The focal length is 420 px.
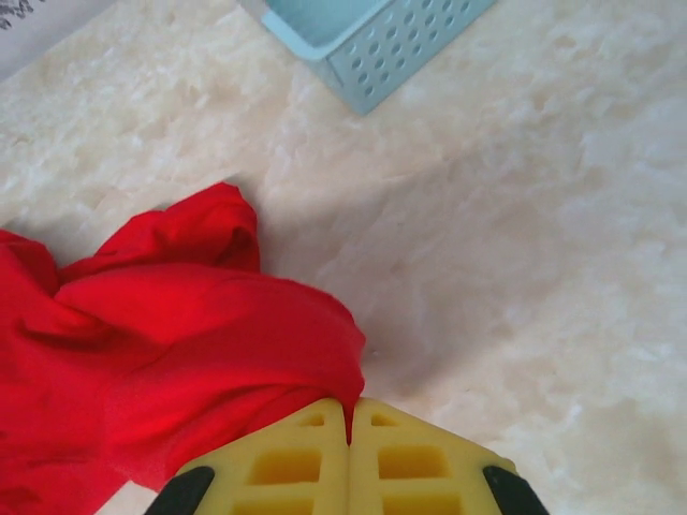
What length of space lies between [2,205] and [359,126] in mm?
412

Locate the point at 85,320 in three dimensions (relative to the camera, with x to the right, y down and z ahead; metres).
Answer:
(-0.188, 0.042, 0.305)

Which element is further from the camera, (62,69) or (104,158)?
(62,69)

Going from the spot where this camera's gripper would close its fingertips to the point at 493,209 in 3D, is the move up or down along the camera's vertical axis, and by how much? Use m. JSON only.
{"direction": "up", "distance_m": 0.070}

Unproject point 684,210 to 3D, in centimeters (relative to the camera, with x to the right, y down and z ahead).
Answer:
(19.4, -2.9, 23.8)

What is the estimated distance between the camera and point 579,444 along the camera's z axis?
22.6 cm

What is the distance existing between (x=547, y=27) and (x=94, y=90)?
1.471ft

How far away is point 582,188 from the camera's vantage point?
0.260m

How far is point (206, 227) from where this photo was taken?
0.325 meters

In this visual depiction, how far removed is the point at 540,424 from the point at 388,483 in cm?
21.1

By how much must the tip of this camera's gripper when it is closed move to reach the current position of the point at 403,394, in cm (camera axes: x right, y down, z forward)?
(3.7, 4.8, 17.1)

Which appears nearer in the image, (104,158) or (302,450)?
(302,450)

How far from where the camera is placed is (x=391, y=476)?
71mm

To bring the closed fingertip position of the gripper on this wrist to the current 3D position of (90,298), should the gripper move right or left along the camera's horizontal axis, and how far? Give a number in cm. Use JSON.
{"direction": "left", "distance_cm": 18.0}

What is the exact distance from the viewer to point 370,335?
0.921 feet

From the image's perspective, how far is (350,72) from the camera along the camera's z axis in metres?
0.279

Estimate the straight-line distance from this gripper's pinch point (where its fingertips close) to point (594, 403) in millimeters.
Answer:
196

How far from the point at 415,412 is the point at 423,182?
0.504 feet

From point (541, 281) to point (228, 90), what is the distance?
314mm

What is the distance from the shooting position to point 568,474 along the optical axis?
0.224m

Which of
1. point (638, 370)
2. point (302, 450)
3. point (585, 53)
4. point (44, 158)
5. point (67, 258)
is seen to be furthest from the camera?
point (44, 158)

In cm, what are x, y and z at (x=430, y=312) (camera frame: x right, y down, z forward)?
(5.6, 3.3, 27.2)

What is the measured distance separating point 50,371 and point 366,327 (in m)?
0.229

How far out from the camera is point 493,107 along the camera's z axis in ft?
0.968

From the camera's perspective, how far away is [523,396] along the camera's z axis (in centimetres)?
24.1

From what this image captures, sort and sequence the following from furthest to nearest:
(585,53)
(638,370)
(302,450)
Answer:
(585,53), (638,370), (302,450)
